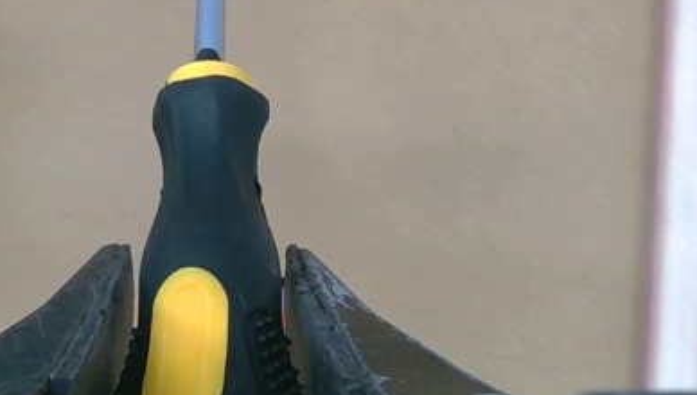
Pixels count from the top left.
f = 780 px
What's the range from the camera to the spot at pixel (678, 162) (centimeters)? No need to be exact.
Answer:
About 29 centimeters.
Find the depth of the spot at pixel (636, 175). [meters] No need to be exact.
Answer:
About 0.29 meters from the camera.
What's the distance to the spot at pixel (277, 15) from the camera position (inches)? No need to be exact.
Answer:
Somewhere near 11 inches.
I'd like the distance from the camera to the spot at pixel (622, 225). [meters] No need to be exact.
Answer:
Approximately 0.29 meters.
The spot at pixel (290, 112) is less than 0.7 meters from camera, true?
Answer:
yep
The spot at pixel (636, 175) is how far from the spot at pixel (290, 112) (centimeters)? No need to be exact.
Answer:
12 centimeters
